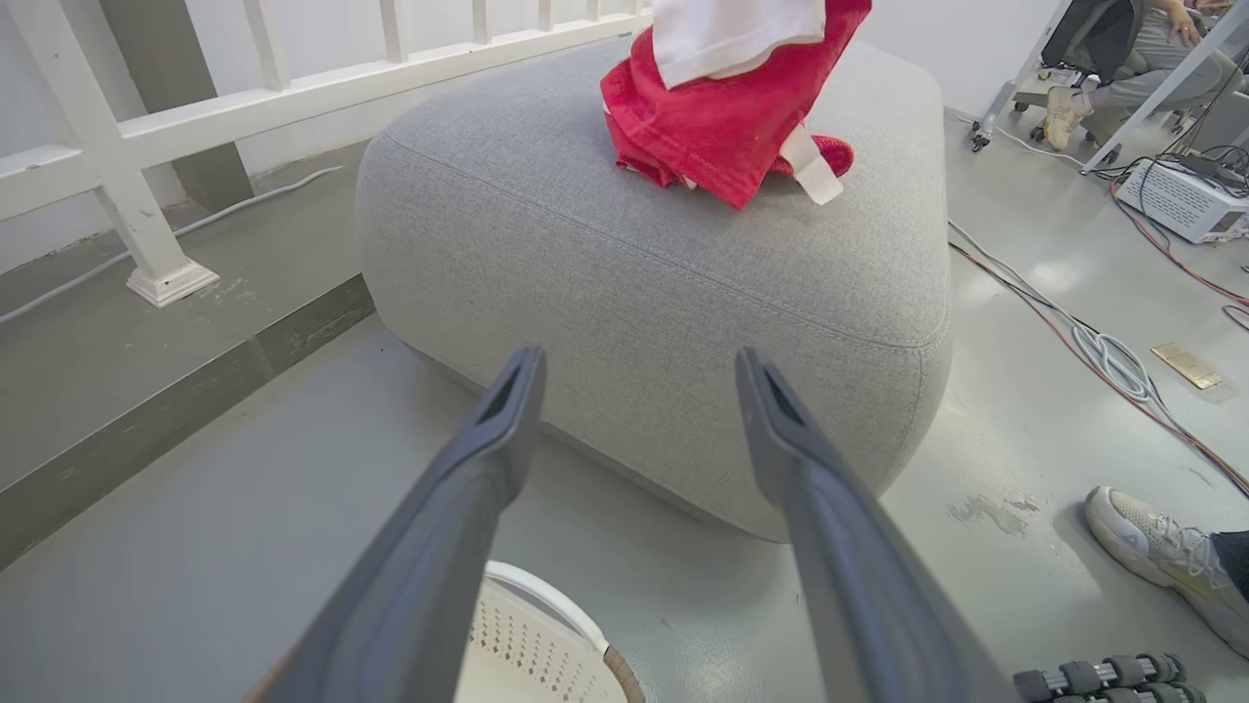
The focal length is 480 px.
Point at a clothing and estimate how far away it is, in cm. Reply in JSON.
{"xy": [722, 128], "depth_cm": 32.4}
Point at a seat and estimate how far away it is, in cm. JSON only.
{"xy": [585, 273], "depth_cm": 35.2}
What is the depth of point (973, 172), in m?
1.587
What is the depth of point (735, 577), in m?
0.501
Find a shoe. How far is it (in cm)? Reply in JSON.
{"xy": [1151, 547], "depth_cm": 57.4}
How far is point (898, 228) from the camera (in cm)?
37.9
